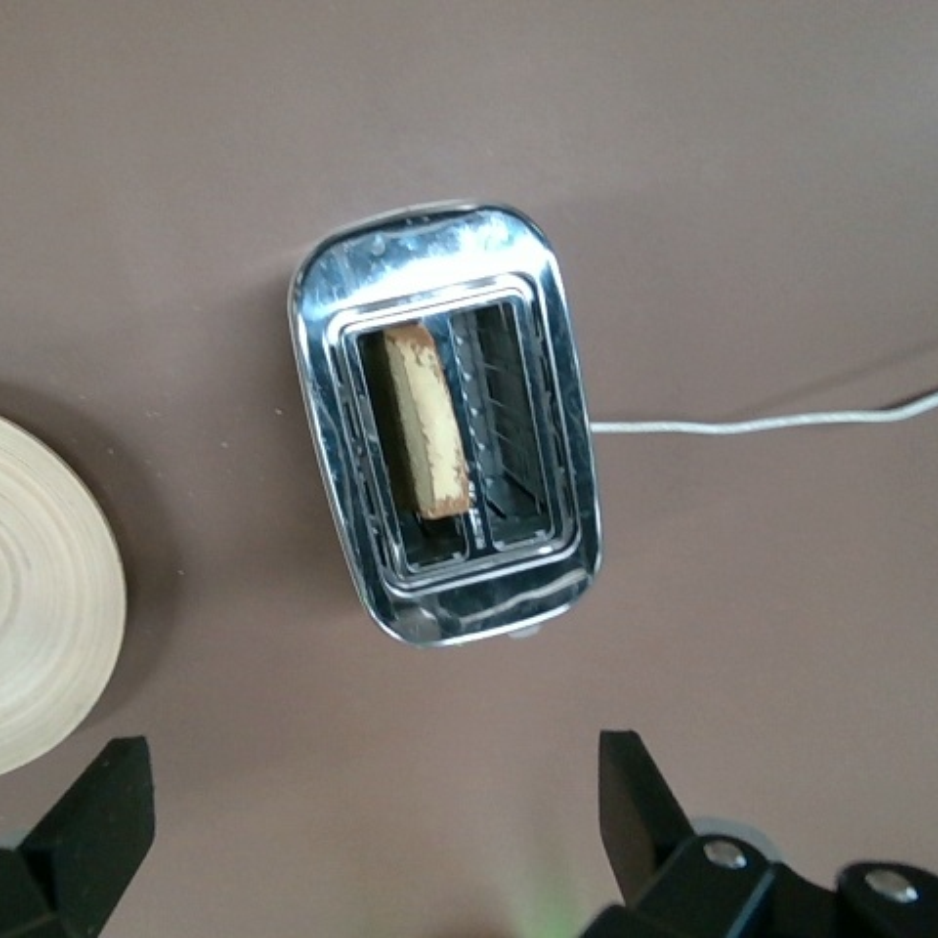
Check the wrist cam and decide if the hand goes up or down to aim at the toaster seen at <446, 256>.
Go up.
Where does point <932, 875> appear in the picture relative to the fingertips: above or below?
Point <932, 875> appears below the fingertips in the picture.
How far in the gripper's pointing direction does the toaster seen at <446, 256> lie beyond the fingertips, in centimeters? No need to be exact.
Still 26 centimetres.
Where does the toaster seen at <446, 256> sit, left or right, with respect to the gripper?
Right, that's it.
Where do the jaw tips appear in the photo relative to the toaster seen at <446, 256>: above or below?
In the photo, the jaw tips are below the toaster seen at <446, 256>.
